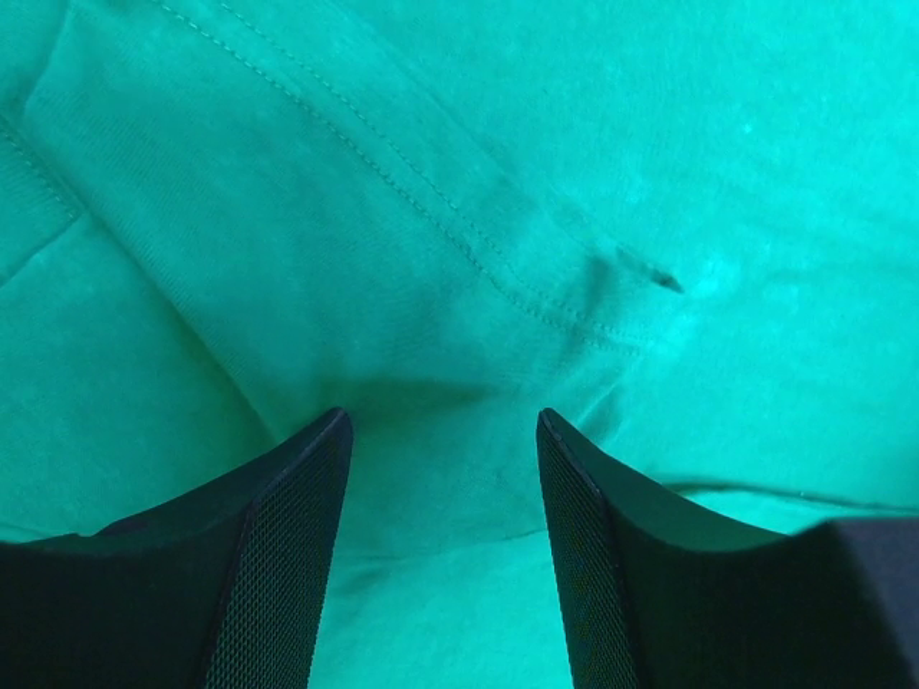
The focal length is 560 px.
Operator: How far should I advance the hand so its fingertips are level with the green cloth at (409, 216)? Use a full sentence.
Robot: The remaining forward travel before the fingers are even with the green cloth is 1.2 inches.
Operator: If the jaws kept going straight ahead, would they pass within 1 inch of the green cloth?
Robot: No.
